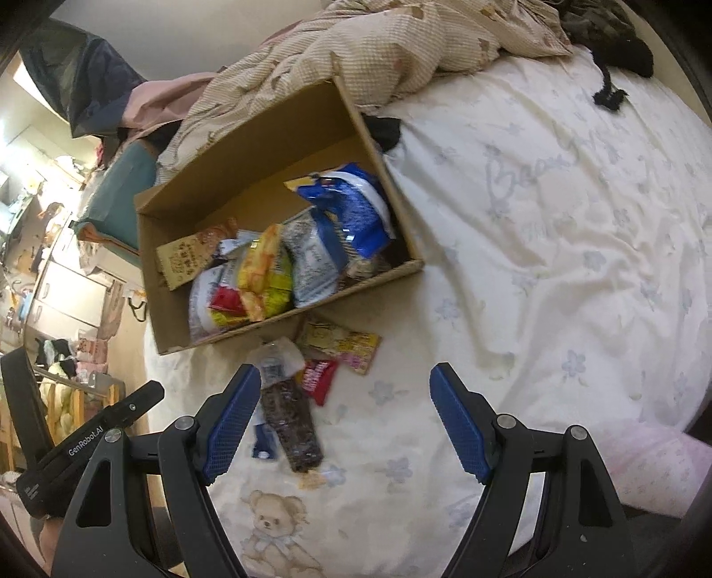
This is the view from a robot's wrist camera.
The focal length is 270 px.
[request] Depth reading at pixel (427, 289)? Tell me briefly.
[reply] 24.1cm, roughly.
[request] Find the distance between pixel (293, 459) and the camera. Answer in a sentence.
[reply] It's 22.2cm away.
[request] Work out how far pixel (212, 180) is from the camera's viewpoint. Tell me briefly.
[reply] 27.5cm, roughly.
